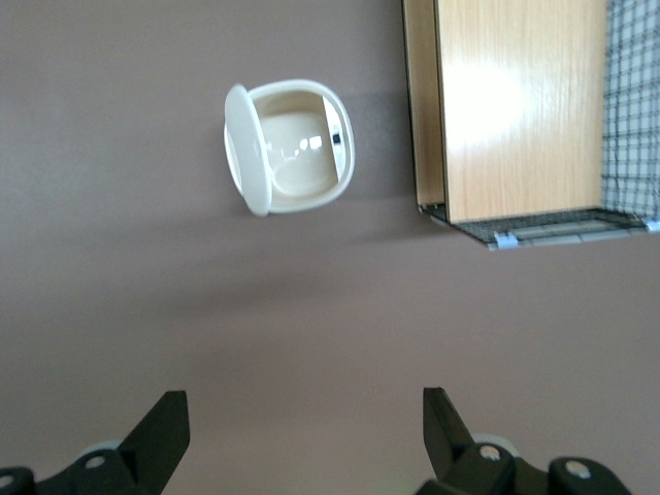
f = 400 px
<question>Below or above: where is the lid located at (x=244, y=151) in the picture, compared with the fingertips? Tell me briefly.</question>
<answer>The lid located at (x=244, y=151) appears above the fingertips in the picture.</answer>
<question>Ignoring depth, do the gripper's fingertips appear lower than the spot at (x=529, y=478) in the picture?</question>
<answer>No.</answer>
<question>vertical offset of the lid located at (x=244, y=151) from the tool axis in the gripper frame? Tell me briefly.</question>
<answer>Move the gripper 118 millimeters up.</answer>
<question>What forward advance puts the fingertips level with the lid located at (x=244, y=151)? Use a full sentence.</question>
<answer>The forward distance from the fingertips along the gripper's pointing direction to the lid located at (x=244, y=151) is 256 millimeters.</answer>
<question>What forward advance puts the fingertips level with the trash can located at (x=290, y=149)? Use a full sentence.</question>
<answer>The forward distance from the fingertips along the gripper's pointing direction to the trash can located at (x=290, y=149) is 401 millimeters.</answer>
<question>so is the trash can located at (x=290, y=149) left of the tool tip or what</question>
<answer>Yes.</answer>
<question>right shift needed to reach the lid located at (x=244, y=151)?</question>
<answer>No.</answer>
